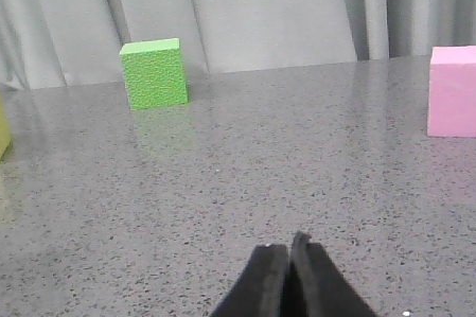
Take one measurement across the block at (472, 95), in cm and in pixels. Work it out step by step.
True size: about 7.5 cm
Endpoints: (472, 136), (474, 45)
Size in the image = sqrt((474 - 472)^2 + (136 - 45)^2) = 91 px
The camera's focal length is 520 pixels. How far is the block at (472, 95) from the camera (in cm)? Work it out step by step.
Distance from the camera = focal length * true size / size in the image = 520 * 7.5 / 91 = 42.9 cm
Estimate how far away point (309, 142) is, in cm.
43.0
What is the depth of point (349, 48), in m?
0.684
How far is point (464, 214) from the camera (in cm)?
30.4
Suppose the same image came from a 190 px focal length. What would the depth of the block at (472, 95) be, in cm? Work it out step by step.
Distance from the camera = focal length * true size / size in the image = 190 * 7.5 / 91 = 15.7 cm
